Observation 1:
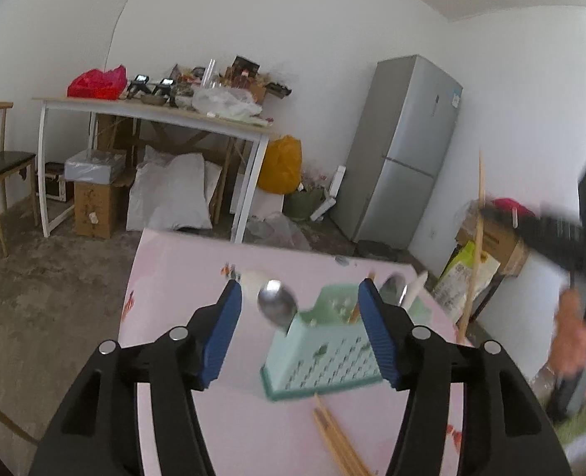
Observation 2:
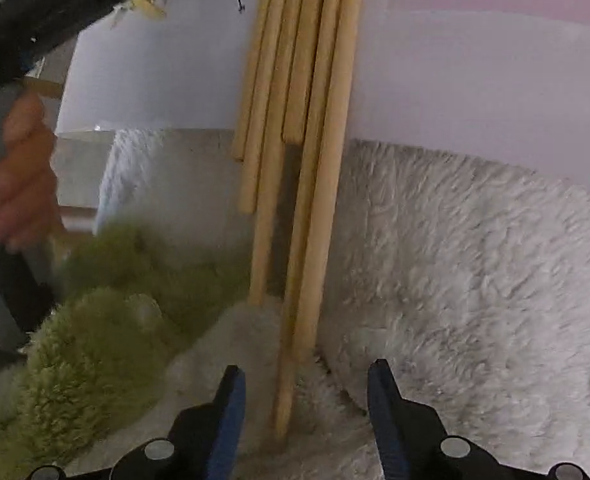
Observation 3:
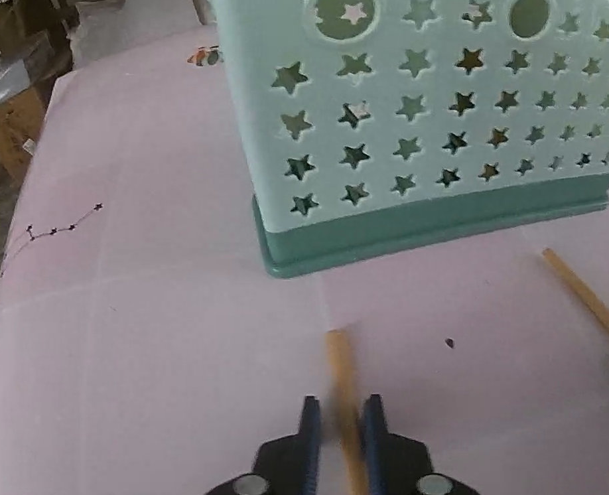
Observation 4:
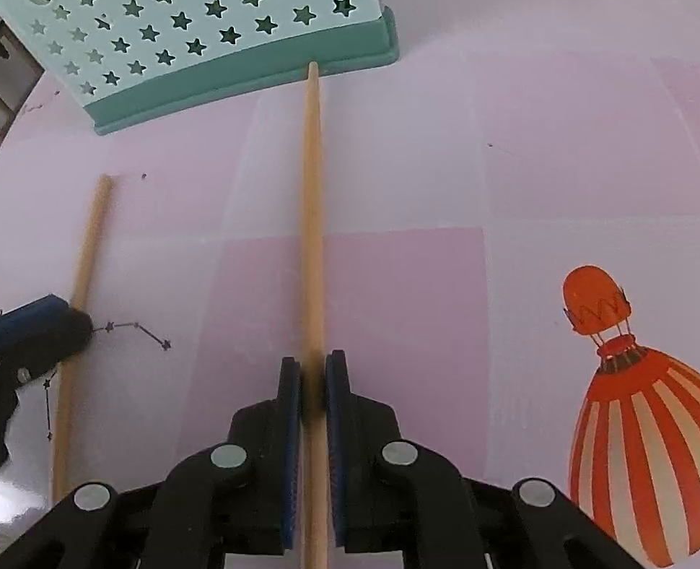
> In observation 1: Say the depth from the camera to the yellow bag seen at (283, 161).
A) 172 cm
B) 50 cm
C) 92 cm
A) 172 cm
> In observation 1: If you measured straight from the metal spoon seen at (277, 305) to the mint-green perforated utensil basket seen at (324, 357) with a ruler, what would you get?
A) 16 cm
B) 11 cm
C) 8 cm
C) 8 cm
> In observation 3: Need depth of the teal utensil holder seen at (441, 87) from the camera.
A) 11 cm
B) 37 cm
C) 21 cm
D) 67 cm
A) 11 cm
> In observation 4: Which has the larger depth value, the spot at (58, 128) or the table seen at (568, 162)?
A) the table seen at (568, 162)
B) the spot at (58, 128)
B) the spot at (58, 128)
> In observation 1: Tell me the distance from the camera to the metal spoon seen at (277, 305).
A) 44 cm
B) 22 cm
B) 22 cm
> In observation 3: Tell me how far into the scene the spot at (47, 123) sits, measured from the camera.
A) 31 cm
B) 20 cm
A) 31 cm
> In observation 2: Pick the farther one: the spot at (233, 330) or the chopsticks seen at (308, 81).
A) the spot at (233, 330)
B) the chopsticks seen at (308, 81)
A) the spot at (233, 330)
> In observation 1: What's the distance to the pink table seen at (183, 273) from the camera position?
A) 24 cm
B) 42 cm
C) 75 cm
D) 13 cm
B) 42 cm
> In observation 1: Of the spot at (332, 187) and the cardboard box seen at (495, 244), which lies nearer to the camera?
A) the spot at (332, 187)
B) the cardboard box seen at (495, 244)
B) the cardboard box seen at (495, 244)
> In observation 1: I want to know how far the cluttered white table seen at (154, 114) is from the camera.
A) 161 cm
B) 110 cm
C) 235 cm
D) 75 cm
D) 75 cm
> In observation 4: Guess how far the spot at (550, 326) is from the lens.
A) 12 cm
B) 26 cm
A) 12 cm
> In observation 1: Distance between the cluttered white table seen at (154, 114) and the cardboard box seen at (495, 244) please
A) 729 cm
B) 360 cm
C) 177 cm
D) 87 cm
C) 177 cm
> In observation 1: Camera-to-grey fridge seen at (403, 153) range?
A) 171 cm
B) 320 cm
A) 171 cm
